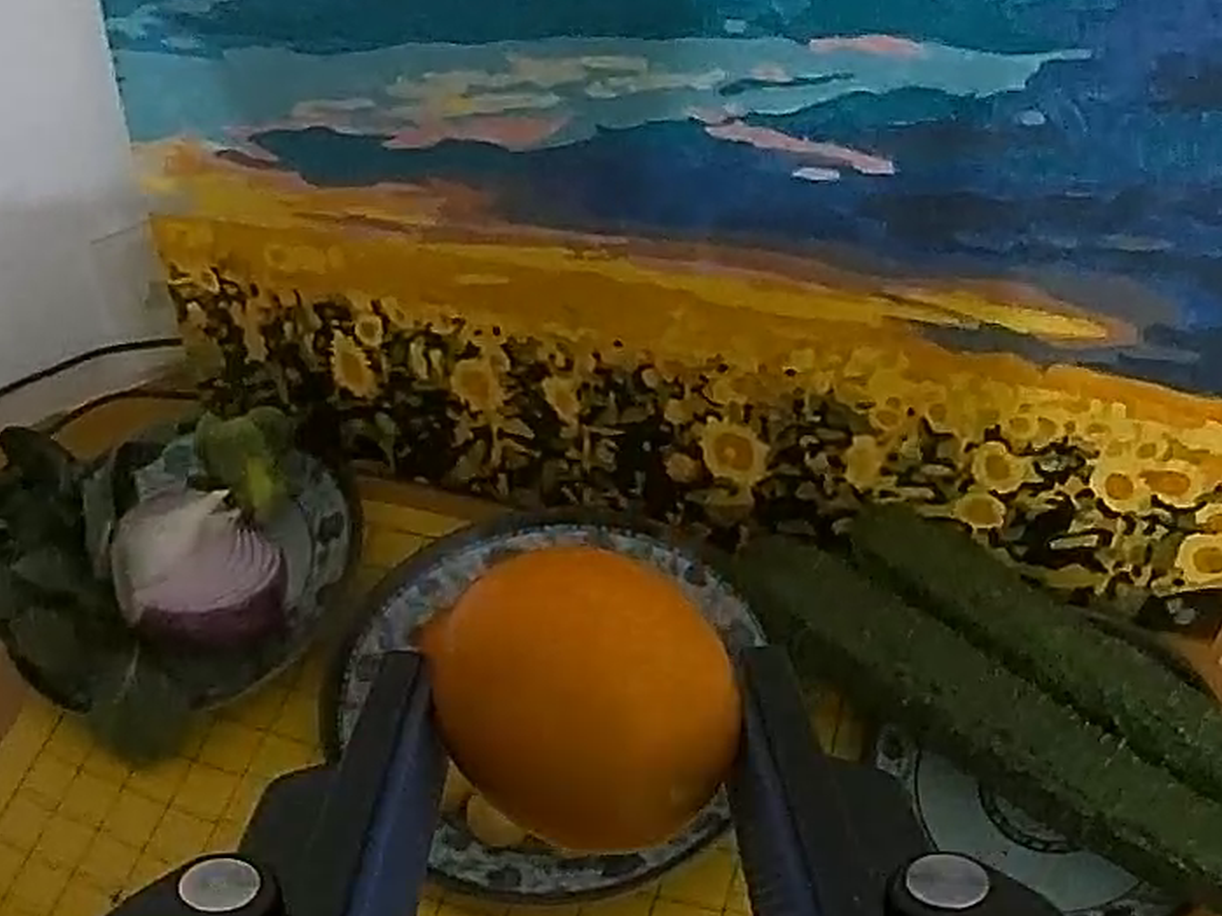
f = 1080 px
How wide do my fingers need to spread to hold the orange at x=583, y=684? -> 3.3 centimeters.
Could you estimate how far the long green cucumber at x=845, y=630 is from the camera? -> 35.5 centimeters.
